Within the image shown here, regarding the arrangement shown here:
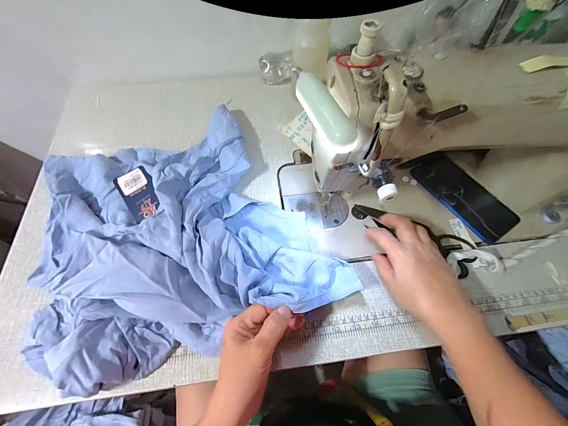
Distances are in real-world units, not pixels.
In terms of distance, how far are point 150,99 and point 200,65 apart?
0.118 meters

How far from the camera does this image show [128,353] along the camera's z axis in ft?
0.932

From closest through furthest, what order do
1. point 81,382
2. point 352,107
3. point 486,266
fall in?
point 352,107, point 81,382, point 486,266

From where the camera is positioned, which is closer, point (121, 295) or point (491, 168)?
point (121, 295)

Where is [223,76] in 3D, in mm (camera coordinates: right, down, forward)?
(-123, -275, 534)

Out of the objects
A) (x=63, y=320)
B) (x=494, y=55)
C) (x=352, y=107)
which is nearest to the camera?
(x=352, y=107)

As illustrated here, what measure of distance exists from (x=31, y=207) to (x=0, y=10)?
1.061 ft

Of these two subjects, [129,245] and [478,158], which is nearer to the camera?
[129,245]

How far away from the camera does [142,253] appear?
31.1cm

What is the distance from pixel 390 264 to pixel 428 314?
0.063 metres

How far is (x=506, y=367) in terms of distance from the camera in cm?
25.5

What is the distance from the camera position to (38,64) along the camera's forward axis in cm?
48.2

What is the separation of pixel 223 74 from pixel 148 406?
647 millimetres

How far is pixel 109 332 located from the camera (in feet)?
0.948

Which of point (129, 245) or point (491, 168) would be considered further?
point (491, 168)

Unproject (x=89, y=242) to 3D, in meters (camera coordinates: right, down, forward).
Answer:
(-0.233, 0.036, 0.317)

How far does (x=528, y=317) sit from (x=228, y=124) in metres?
0.499

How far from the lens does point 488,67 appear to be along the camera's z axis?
221 millimetres

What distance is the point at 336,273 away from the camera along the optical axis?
344 millimetres

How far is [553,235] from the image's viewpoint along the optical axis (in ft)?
1.261

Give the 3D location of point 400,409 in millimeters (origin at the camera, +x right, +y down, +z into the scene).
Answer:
(184, 310, 418)

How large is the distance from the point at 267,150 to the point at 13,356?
42.6 centimetres

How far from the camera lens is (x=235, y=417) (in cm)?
23.6
